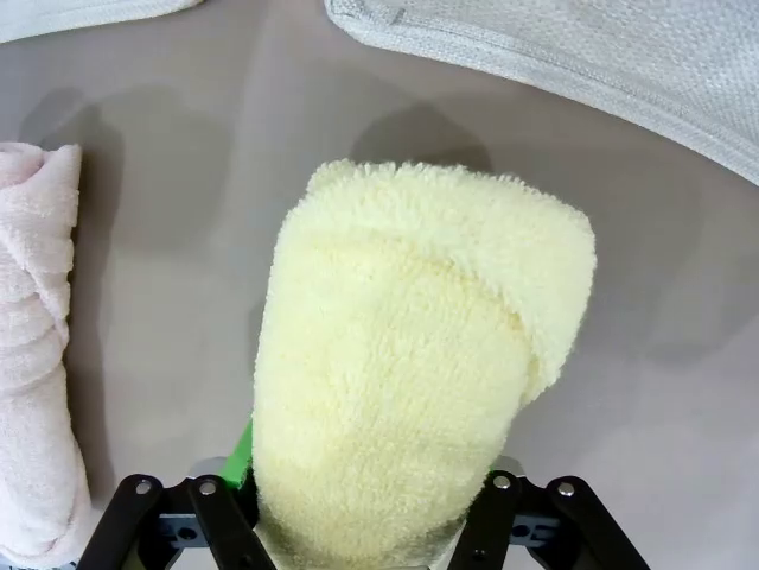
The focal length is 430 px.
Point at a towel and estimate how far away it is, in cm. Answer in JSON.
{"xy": [428, 293], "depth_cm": 7.6}
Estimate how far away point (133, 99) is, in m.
0.130
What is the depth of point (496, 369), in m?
0.080
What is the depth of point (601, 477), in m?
0.162
